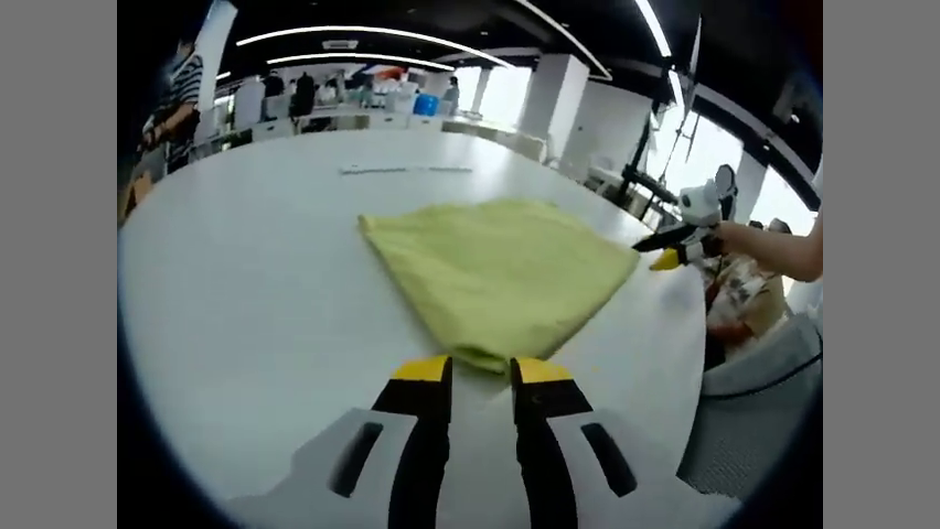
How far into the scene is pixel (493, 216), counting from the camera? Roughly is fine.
Approximately 315 mm
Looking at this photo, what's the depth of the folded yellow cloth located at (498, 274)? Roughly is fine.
Approximately 217 mm
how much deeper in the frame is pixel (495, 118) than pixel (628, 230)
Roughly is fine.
Approximately 4284 mm
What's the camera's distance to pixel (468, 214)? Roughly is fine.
Approximately 300 mm
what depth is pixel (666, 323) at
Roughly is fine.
Approximately 222 mm
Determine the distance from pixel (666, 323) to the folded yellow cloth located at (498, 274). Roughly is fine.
Approximately 233 mm
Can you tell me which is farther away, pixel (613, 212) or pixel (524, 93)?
Pixel (524, 93)
